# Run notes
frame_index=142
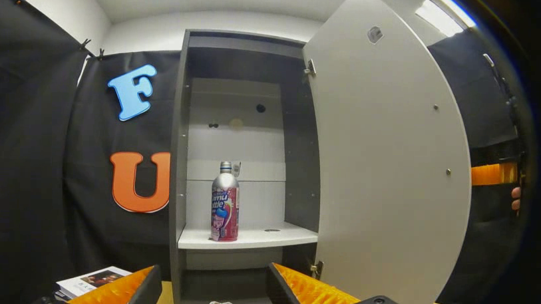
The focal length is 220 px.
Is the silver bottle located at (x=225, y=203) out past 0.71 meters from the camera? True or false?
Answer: false
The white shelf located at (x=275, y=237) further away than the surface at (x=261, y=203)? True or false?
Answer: false
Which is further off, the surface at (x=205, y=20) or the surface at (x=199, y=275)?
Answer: surface at (x=205, y=20)
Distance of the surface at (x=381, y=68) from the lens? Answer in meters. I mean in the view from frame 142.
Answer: 0.312
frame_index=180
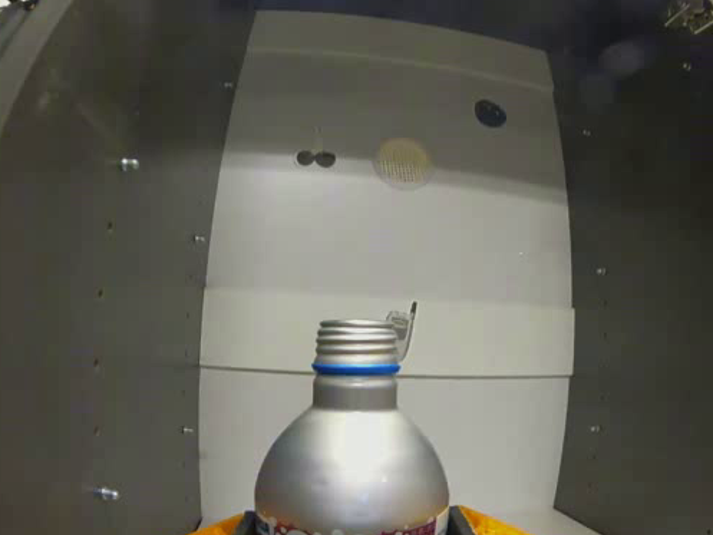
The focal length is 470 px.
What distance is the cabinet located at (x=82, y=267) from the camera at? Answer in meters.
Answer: 0.156
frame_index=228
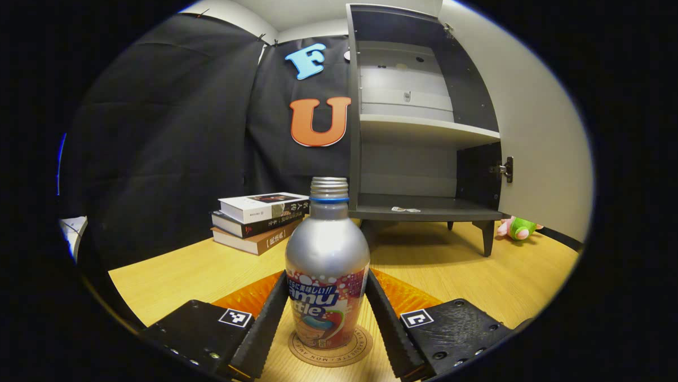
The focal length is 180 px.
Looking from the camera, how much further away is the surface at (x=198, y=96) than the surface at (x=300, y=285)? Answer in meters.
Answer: 0.411
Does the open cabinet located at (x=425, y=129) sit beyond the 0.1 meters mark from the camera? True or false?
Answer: true
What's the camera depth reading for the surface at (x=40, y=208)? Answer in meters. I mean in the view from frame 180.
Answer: 0.123
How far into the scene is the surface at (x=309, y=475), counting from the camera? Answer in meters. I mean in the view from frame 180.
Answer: 0.104
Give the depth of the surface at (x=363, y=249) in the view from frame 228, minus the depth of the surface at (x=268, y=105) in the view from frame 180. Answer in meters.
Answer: -0.282
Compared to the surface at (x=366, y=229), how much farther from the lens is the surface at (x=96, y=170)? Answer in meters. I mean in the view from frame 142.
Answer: 0.338
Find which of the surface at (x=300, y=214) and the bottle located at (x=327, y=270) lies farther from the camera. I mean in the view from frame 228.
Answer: surface at (x=300, y=214)
